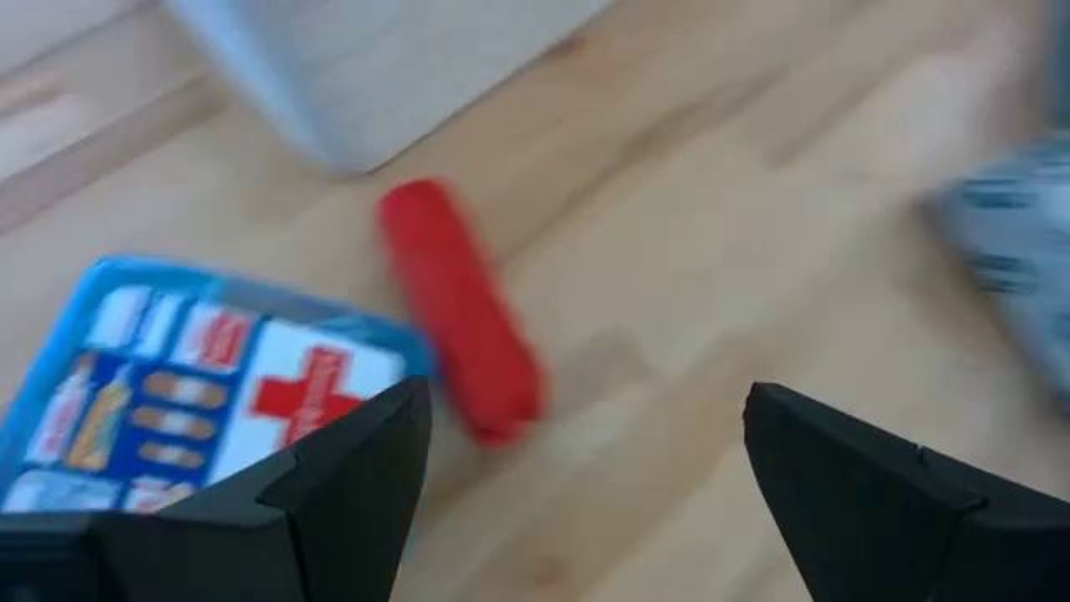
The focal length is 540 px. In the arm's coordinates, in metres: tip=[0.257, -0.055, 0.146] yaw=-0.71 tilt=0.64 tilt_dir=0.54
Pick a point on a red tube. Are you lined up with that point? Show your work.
Red tube: at (455, 310)
Going straight down, the gripper lands at: (500, 424)
Offset right in the picture ≈ -0.019 m
Offset up in the picture ≈ 0.045 m
Picture right, in the arm's axes = (cos(yaw), sin(yaw)) = (cos(-0.71), sin(-0.71)) = (0.758, -0.652)
Picture up, in the arm's axes = (-sin(yaw), cos(yaw)) = (0.652, 0.758)
Move = offset right × picture right + offset up × picture up = -0.019 × (0.758, -0.652) + 0.045 × (0.652, 0.758) = (0.015, 0.046) m
Goal = tip + move = (0.257, -0.055) + (0.015, 0.046) = (0.272, -0.009) m
Length of the move = √(0.015² + 0.046²) = 0.048 m
Lined up (within 0.02 m)? 0.048 ≥ 0.02, so no
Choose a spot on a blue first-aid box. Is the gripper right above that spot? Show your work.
Blue first-aid box: at (186, 393)
Going straight down, the gripper lands at: (500, 424)
Offset right in the picture ≈ -0.113 m
Offset up in the picture ≈ 0.009 m
Picture right, in the arm's axes = (cos(yaw), sin(yaw)) = (cos(-0.71), sin(-0.71)) = (0.758, -0.652)
Picture up, in the arm's axes = (-sin(yaw), cos(yaw)) = (0.652, 0.758)
Move = offset right × picture right + offset up × picture up = -0.113 × (0.758, -0.652) + 0.009 × (0.652, 0.758) = (-0.080, 0.080) m
Goal = tip + move = (0.257, -0.055) + (-0.080, 0.080) = (0.177, 0.025) m
Length of the move = √((-0.080)² + 0.080²) = 0.113 m
Lined up (within 0.02 m)? 0.113 ≥ 0.02, so no
